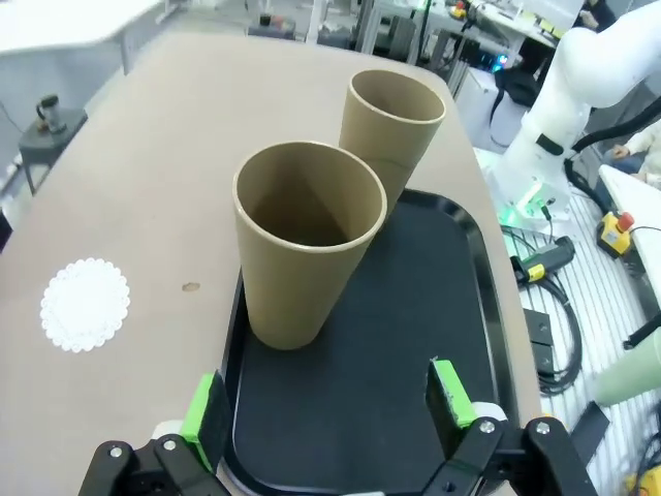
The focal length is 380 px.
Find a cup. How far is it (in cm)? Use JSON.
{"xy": [308, 200], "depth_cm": 26.0}
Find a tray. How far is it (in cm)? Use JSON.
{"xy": [334, 421], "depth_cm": 28.0}
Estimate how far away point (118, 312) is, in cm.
29.8
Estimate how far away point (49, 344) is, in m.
0.262
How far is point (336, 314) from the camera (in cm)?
33.9
